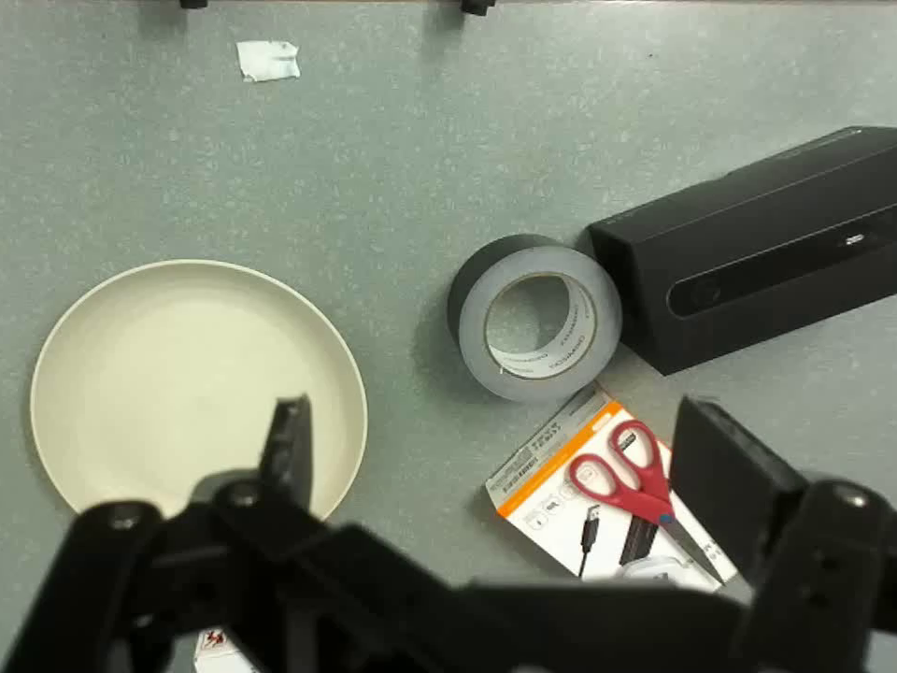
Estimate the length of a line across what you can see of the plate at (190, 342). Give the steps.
Real size ≈ 24.9 cm
Opposite edges: (32, 387), (363, 389)
Size in pixels = √((363 − 32)² + (389 − 387)²) = 331 px
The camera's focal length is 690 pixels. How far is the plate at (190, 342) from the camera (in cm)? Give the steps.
Distance from the camera = focal length × real size / size in pixels = 690 × 24.9 / 331 = 51.9 cm
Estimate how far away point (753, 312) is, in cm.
45.8
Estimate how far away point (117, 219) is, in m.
0.506
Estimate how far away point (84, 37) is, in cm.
46.7
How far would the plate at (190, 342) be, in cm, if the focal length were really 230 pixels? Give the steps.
Distance from the camera = focal length × real size / size in pixels = 230 × 24.9 / 331 = 17.3 cm
